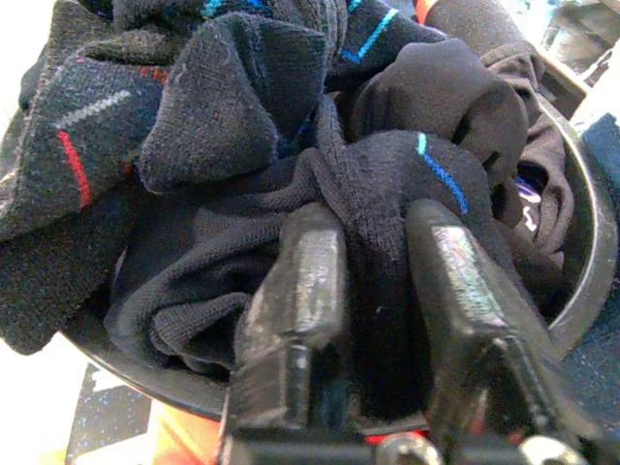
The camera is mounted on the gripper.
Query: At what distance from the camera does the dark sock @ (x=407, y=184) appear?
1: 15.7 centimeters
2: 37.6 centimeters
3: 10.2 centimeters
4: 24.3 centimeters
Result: 3
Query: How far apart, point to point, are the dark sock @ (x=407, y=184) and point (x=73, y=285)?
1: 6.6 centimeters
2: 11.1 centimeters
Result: 2
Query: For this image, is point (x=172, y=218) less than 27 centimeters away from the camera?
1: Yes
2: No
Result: 1
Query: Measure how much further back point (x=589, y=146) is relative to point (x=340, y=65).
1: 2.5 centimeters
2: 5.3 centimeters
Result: 2
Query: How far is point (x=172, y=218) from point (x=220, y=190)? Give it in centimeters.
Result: 1.9 centimeters.
